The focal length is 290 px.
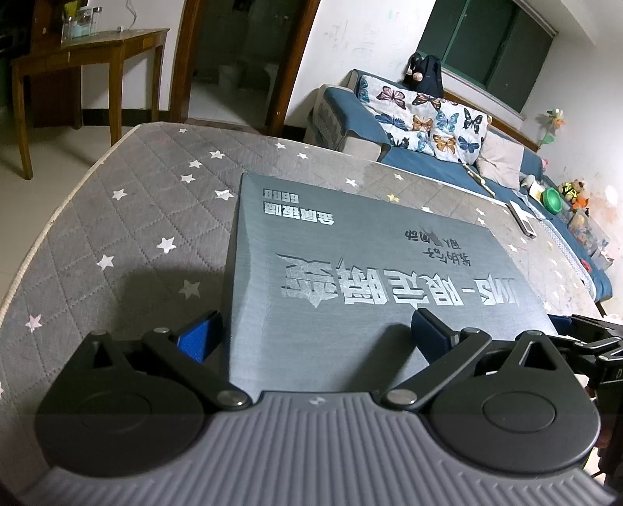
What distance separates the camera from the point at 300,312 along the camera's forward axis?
132mm

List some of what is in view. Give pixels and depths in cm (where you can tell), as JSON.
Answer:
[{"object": "large flat grey box", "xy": [350, 273], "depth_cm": 16.0}, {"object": "wooden side table", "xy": [85, 58]}, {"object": "white remote", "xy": [521, 220], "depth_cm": 68.1}, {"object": "star-patterned grey table cover", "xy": [129, 217], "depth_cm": 31.2}]

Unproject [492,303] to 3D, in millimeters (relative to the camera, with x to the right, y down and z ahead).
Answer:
(132, 45, 186)

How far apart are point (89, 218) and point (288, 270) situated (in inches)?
12.43

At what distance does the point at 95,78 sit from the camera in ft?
4.57

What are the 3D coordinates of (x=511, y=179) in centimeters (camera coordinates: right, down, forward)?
(175.1, -58.0, 214.5)

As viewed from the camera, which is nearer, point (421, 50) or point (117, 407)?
point (117, 407)

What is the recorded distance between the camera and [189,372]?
0.07m

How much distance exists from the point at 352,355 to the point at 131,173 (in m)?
0.42

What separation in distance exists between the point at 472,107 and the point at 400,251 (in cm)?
273.9

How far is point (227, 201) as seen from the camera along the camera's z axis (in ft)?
1.27

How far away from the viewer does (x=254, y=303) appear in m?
0.13

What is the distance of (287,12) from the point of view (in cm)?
253.1

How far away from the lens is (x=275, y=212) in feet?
0.56

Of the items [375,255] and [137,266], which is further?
[137,266]

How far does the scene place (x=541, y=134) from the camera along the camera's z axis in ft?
8.21

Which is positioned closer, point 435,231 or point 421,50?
point 435,231

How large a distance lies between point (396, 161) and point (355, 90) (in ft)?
2.09
